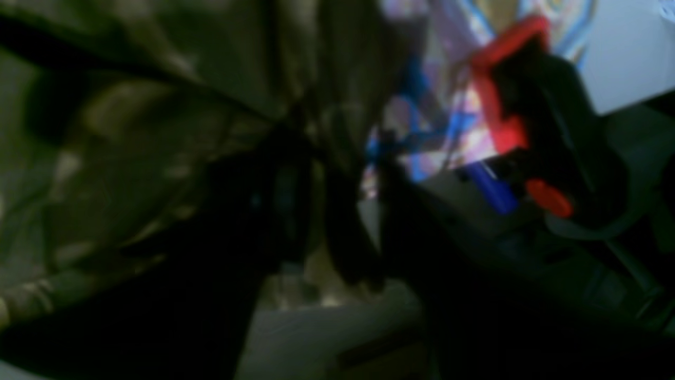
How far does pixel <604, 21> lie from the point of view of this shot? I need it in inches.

5.1 inches.

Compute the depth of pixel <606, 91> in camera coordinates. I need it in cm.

15.9 centimeters.

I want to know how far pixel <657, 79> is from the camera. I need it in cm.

16.7 centimeters.

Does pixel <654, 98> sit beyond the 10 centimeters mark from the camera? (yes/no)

Yes.

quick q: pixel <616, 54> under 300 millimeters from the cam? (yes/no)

Yes.

